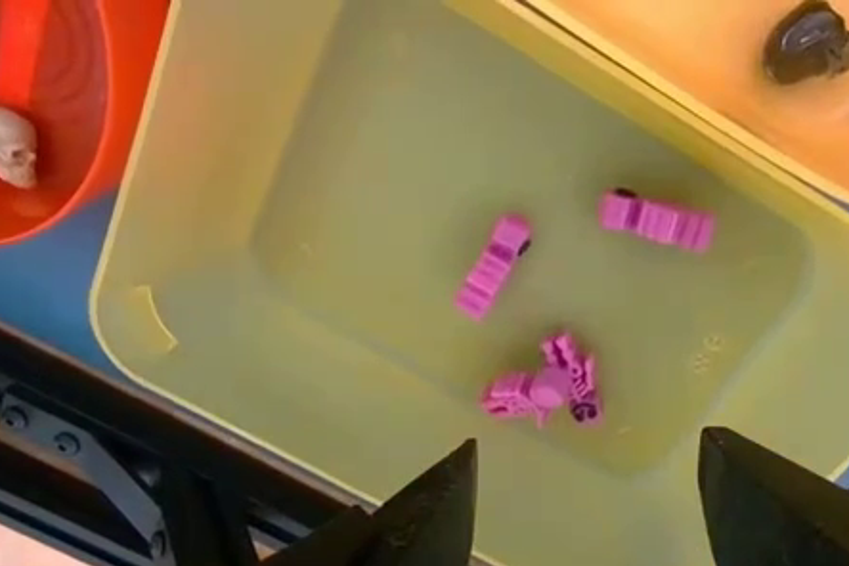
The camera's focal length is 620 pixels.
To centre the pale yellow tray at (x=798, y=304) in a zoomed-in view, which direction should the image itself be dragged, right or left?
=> left
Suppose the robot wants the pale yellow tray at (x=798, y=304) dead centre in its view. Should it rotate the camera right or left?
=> right
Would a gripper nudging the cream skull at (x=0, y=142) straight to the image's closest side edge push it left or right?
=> left
